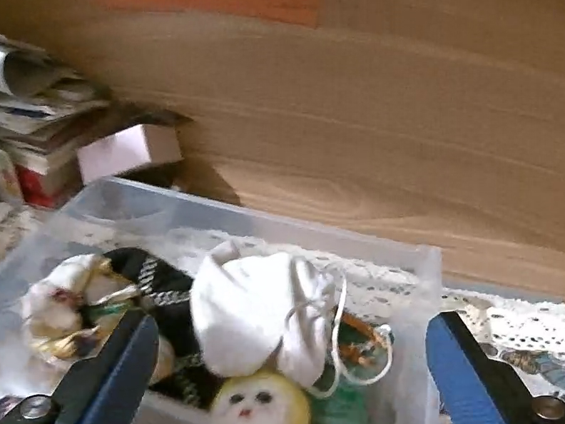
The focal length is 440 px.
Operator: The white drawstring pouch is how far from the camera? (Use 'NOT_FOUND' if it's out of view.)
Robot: 22.5 centimetres
